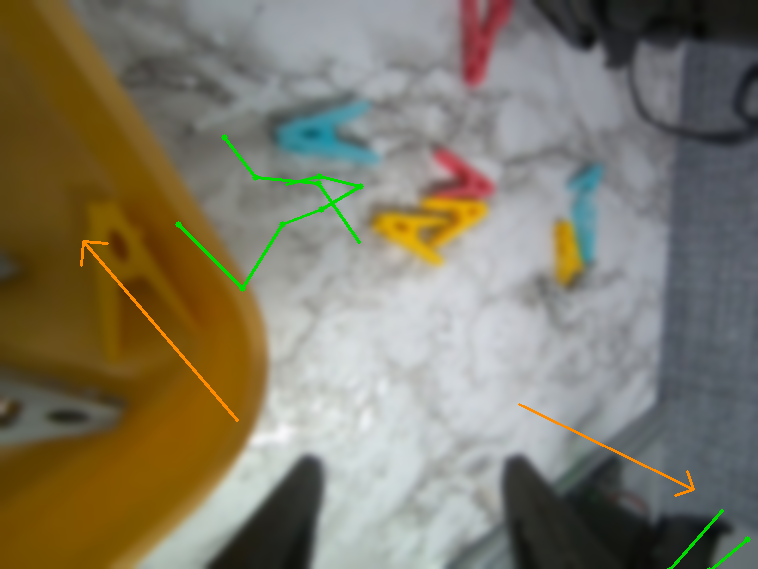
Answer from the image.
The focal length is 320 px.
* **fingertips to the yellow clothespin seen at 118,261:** Left: 0.105 meters, up: 0.044 meters and forward: 0.046 meters
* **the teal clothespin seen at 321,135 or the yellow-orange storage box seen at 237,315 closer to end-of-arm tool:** The yellow-orange storage box
